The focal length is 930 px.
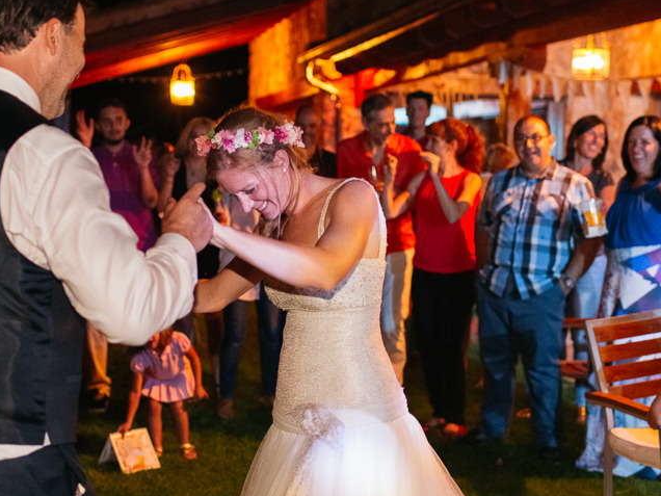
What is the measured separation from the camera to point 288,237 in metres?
2.95

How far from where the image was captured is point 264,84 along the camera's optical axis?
1396 centimetres

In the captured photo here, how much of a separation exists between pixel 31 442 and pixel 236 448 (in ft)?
13.3

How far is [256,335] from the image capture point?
10780mm

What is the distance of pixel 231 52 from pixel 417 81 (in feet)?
31.9

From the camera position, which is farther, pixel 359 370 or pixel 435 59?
pixel 435 59

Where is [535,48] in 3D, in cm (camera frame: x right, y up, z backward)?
(179, 174, -814)

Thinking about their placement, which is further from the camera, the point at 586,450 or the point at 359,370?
the point at 586,450

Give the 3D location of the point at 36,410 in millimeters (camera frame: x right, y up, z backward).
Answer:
(-584, -322, -1836)

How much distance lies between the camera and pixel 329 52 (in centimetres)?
973

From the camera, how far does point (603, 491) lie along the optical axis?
193 inches

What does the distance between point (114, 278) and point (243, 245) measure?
1.77 feet

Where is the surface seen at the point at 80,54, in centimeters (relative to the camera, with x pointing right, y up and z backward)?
(-55, 42, -204)

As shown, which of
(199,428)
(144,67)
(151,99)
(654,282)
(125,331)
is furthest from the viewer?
(151,99)

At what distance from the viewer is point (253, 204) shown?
2782mm

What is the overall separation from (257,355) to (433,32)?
11.5ft

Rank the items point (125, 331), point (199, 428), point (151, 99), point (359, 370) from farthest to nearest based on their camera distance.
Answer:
point (151, 99) > point (199, 428) > point (359, 370) > point (125, 331)

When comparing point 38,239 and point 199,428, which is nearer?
point 38,239

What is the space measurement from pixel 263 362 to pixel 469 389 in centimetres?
187

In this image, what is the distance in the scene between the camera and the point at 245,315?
6740 mm

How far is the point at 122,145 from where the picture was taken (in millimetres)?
7184

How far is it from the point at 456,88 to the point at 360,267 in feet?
34.7

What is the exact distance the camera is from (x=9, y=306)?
5.88 feet
